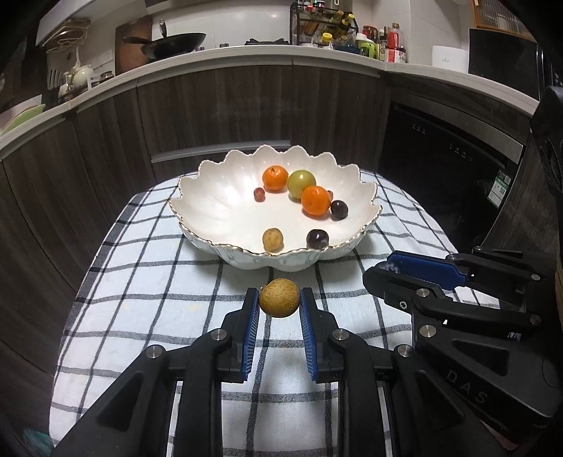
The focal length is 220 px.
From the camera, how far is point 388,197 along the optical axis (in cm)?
37.9

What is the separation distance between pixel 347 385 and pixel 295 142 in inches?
34.19

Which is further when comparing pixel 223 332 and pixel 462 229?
pixel 462 229

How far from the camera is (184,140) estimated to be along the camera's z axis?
0.730 m

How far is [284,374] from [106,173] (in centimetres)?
106.9

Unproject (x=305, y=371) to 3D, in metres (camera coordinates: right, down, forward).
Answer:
(0.023, 0.117, 0.166)

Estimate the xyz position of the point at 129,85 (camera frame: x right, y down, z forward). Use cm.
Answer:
(-56.8, -58.5, 51.1)

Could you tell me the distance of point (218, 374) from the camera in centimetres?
6.5

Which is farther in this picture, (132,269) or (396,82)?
(396,82)

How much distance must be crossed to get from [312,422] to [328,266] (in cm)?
18.0

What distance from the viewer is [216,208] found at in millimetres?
332

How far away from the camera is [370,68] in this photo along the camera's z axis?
59.0 cm

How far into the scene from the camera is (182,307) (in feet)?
0.701

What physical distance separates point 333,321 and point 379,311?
0.496 feet

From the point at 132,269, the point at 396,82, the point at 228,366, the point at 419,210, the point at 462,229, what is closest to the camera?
the point at 228,366

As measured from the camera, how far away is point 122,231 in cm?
30.0

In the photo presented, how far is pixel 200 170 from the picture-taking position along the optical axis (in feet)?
1.081

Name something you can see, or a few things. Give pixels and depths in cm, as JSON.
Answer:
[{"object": "tan longan", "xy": [279, 297], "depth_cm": 11.1}, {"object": "checked cloth", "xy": [140, 299], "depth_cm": 21.4}, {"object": "scalloped bowl", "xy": [210, 242], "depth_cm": 20.3}]
